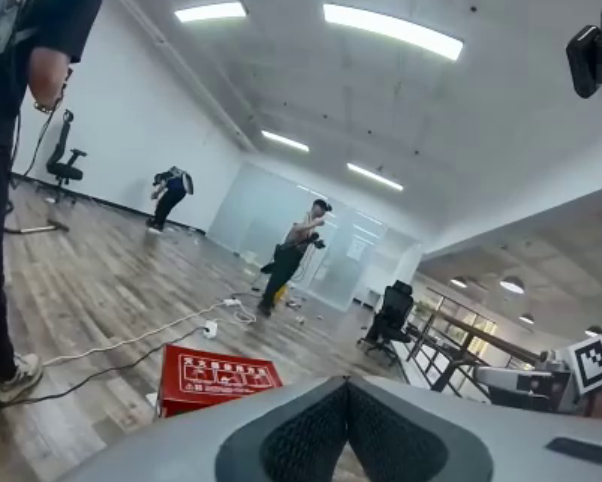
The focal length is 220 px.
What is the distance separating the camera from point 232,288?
3.172 m

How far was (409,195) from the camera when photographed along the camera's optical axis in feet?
17.002

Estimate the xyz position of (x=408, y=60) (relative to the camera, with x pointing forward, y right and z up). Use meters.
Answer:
(2.490, 1.339, 2.548)

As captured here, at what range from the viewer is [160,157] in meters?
4.394

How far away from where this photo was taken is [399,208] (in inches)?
205.33

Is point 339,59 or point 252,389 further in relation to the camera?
point 339,59

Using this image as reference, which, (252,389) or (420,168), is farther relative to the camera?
(420,168)

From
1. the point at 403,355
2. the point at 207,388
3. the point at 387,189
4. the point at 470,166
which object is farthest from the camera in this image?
the point at 387,189

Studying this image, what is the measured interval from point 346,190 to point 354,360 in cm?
425.2

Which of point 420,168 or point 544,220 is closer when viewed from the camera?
point 544,220

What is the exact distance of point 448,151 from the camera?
11.857 feet

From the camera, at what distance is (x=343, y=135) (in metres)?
5.159

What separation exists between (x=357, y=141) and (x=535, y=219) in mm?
4314

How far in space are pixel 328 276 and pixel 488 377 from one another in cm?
521.3

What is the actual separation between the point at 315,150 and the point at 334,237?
250.8 cm

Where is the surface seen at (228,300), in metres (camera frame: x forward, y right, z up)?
(2.663, -0.887, -0.694)

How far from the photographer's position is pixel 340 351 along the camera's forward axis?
2.580 metres

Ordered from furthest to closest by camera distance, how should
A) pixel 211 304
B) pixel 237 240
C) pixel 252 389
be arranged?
pixel 237 240
pixel 211 304
pixel 252 389

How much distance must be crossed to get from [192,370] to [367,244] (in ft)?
16.917

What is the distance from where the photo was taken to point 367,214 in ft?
17.752

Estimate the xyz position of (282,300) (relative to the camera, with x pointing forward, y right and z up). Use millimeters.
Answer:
(3737, -329, -985)

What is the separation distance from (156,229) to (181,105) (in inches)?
99.86

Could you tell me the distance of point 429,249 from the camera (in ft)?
15.885
